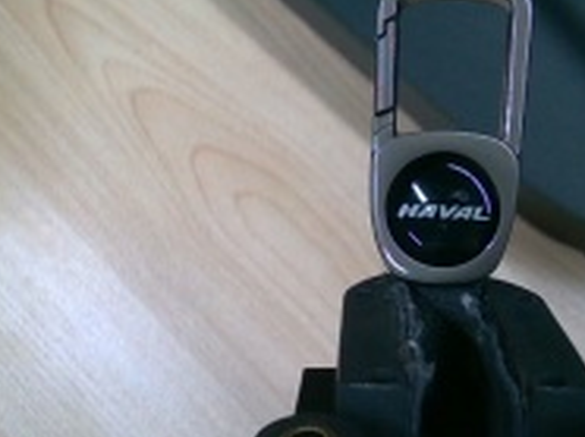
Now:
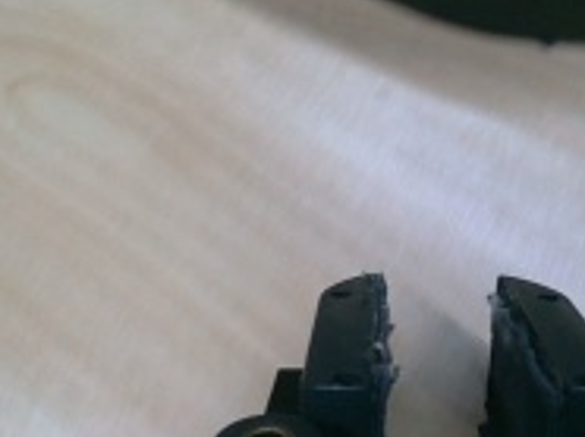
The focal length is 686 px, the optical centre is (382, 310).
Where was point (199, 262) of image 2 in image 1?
hidden
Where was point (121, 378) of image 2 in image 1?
hidden
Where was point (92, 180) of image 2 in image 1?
[292, 282]
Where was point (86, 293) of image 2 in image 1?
[286, 359]
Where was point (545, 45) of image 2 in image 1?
out of view
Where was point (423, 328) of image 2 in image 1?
hidden
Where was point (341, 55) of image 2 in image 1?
hidden
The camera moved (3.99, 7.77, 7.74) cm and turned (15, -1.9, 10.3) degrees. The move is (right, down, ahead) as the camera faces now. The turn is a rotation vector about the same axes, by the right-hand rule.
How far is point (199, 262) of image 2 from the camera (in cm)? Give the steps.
In image 1: hidden, so can't triangulate
Estimated depth ≈ 12.6 cm
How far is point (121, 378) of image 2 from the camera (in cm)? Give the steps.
In image 1: hidden, so can't triangulate
Estimated depth ≈ 12.0 cm
